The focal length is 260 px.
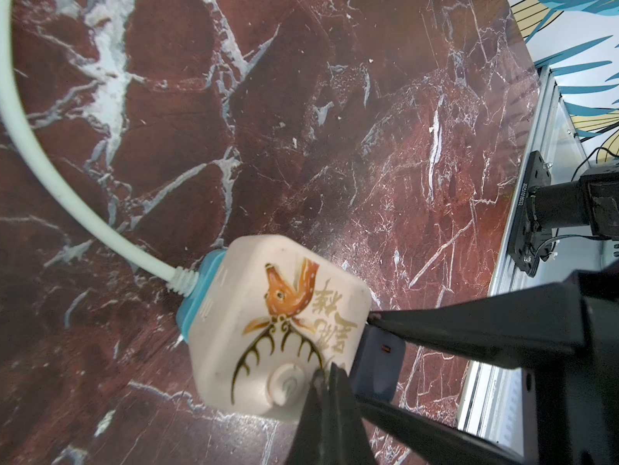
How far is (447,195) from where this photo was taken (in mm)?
298

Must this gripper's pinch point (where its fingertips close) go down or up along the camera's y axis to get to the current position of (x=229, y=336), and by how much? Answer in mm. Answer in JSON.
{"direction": "up", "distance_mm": 19}

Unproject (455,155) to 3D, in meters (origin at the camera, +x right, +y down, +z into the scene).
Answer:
(0.184, -0.091, 0.313)

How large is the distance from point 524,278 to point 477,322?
39.3cm

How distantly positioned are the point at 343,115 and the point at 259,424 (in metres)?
0.232

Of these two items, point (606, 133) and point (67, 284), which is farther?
point (606, 133)

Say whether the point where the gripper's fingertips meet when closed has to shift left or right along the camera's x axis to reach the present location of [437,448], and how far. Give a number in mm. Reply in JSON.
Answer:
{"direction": "right", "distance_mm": 36}

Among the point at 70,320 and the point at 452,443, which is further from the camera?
the point at 70,320

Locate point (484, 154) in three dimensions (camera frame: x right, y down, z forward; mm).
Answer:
(247, -103, 349)

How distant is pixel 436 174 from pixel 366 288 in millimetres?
232

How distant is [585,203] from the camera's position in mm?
323

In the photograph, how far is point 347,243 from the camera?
22.2 cm

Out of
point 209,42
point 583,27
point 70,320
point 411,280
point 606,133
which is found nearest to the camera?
point 70,320

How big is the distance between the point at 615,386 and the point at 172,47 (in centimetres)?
24.5

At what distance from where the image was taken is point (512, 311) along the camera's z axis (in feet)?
0.287

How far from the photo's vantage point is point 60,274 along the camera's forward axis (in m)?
0.136

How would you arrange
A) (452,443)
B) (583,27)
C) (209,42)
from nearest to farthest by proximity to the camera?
(452,443), (209,42), (583,27)

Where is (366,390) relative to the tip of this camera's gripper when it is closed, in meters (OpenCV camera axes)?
(0.018, 0.015, 0.018)

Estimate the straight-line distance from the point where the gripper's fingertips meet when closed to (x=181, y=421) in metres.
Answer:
0.113

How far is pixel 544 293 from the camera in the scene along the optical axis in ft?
0.275

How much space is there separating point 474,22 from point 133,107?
0.452 meters

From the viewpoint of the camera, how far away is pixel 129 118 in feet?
0.502

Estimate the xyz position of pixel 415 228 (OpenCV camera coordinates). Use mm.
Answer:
(112, -4, 266)

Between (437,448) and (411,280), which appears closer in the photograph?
(437,448)

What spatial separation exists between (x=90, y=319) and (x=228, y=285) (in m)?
0.096

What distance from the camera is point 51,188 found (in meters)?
0.130

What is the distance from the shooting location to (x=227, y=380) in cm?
8.4
